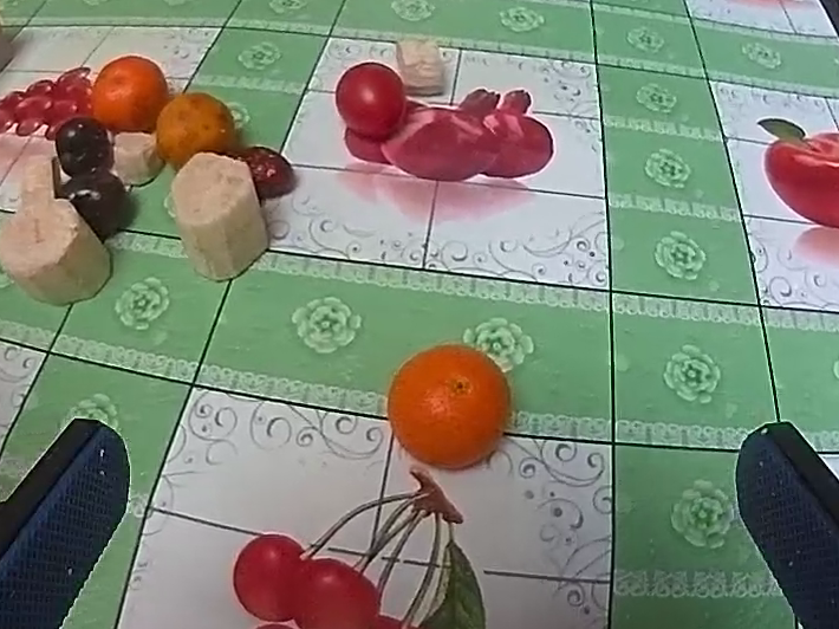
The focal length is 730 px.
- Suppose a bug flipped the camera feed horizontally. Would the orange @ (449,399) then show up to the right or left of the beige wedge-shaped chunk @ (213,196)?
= left
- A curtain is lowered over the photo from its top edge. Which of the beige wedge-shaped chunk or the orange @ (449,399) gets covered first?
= the beige wedge-shaped chunk
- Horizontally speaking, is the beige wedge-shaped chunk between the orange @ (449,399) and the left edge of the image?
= yes
